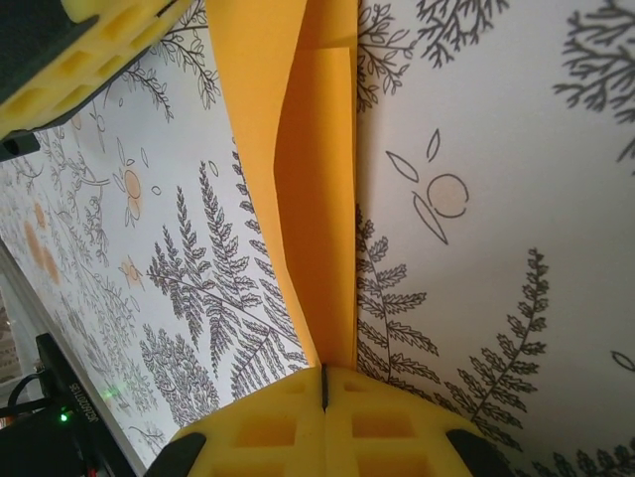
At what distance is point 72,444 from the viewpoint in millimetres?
292

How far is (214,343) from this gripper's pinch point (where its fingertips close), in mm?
56

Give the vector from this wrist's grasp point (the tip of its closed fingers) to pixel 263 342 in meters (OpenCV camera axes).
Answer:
(-0.018, -0.005, 0.020)

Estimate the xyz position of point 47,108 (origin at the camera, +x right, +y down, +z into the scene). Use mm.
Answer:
(-59, -28, 82)

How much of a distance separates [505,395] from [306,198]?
5.2 centimetres

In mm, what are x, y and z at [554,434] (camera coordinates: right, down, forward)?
(38, 32, 62)

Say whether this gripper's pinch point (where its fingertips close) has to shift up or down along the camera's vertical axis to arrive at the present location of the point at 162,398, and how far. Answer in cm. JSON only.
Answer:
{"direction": "down", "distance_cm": 4.3}

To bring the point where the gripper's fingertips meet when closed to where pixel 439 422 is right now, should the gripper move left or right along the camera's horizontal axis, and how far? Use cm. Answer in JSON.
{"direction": "right", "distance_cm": 1.9}

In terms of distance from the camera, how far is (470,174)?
0.061 metres

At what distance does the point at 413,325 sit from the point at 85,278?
0.218 m

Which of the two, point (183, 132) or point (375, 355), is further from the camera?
point (183, 132)

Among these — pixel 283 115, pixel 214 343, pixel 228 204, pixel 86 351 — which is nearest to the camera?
pixel 283 115

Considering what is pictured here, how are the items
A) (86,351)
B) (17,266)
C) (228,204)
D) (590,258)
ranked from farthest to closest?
(17,266) → (86,351) → (228,204) → (590,258)

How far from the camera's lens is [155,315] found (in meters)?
0.167

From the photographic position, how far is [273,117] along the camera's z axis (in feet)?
0.269

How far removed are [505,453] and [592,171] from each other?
5.1 cm

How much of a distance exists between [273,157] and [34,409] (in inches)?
13.95

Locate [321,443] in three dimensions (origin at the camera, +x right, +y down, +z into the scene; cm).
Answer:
(0.0, 3.2, 5.9)

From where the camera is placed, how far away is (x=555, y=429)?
2.43 inches

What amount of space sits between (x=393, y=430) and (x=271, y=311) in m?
0.047

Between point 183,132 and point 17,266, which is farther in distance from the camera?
point 17,266

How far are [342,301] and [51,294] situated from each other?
1.050 feet

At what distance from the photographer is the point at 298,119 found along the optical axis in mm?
78

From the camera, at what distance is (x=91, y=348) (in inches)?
10.28

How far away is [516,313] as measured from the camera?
0.061 meters

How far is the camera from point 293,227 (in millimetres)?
86

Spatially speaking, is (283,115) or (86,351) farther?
(86,351)
